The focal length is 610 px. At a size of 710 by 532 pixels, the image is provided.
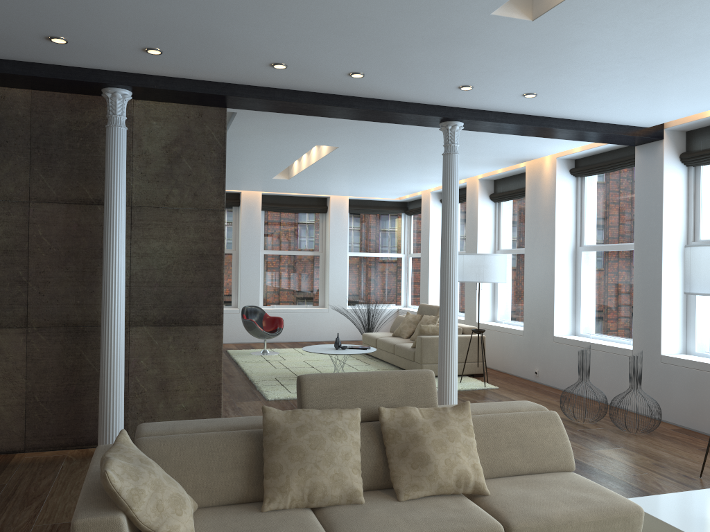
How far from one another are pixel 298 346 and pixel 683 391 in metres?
7.28

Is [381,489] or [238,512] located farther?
[381,489]

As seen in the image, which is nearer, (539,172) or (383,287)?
(539,172)

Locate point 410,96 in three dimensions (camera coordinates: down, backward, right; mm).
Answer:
(-1454, -5275, 473)

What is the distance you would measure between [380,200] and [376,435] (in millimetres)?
10344

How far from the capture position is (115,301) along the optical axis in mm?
4823

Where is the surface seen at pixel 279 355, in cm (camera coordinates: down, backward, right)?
(152, -1048, -129)

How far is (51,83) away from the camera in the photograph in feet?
15.4

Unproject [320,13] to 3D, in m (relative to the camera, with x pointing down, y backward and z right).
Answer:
(-1.47, -3.58, -0.20)

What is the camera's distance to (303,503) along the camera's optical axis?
286cm

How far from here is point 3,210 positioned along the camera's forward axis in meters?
4.86

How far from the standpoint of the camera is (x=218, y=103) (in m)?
5.21

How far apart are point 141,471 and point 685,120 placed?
5.92m

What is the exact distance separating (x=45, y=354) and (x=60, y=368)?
0.16 m

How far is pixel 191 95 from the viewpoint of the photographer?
4.97 m

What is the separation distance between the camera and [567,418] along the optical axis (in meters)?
6.33

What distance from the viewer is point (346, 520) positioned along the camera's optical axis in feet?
8.97

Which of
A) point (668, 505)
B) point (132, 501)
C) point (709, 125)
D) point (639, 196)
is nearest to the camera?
point (132, 501)

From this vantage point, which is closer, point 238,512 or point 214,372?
point 238,512

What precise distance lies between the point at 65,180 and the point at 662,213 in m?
5.68

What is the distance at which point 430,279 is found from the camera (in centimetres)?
1174

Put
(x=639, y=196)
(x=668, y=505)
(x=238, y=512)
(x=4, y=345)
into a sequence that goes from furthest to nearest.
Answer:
1. (x=639, y=196)
2. (x=4, y=345)
3. (x=668, y=505)
4. (x=238, y=512)

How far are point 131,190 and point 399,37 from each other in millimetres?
2617
